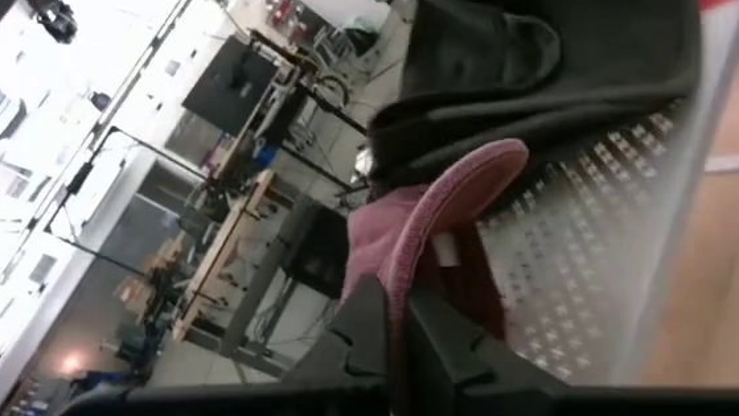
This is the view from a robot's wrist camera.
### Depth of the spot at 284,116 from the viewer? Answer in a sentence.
The camera is separated from the spot at 284,116 by 126.5 inches.

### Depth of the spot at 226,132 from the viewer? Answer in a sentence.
The camera is separated from the spot at 226,132 by 117.2 inches.

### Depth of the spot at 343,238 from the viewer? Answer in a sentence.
The camera is separated from the spot at 343,238 by 111.8 inches.

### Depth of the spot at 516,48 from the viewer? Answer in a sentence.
The camera is separated from the spot at 516,48 by 12.5 inches.

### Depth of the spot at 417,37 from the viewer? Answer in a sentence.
The camera is separated from the spot at 417,37 by 15.6 inches.

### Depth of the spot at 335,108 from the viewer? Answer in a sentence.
The camera is separated from the spot at 335,108 by 133.0 inches.

